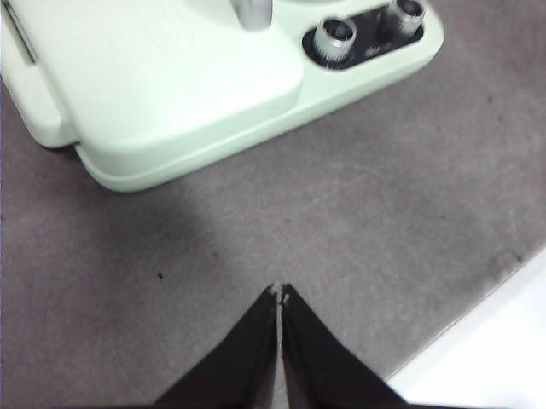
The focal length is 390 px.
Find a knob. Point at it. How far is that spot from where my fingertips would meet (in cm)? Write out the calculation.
Where the fingertips would meet: pixel (282, 298), depth ~ 12.3 cm
Knob: pixel (336, 33), depth ~ 32.1 cm
Ahead = object depth - fingertip depth = 32.1 - 12.3 = 19.8 cm
Right of the fingertips ~ 4.6 cm
Down from the fingertips ~ -17.2 cm
Straight-line distance = sqrt(ahead**2 + right**2 + down**2) = sqrt(19.8**2 + 4.6**2 + (-17.2)**2) = 26.6 cm
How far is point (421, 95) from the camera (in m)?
0.419
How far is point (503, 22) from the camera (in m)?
0.500
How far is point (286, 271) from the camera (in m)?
0.313
